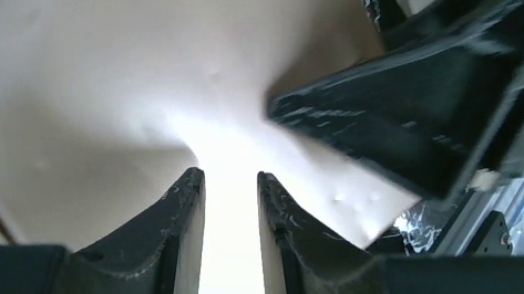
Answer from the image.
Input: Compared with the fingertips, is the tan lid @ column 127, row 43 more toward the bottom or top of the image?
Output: Top
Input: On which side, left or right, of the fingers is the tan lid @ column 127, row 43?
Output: Left
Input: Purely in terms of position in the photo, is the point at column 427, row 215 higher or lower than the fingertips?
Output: Lower
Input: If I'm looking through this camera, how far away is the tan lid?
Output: Roughly 16.2 cm
